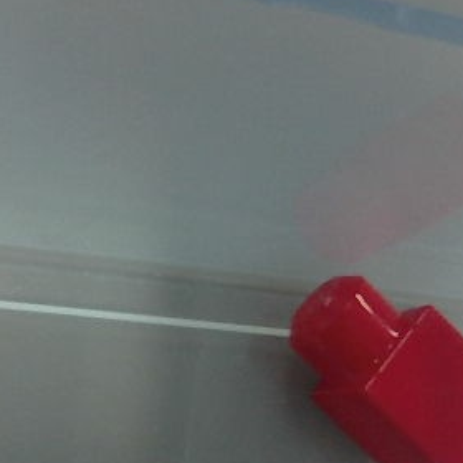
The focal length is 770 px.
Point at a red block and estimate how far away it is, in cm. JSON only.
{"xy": [407, 386], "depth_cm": 19.0}
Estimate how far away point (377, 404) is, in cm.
18.8
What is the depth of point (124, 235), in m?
0.214
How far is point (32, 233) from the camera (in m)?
0.206
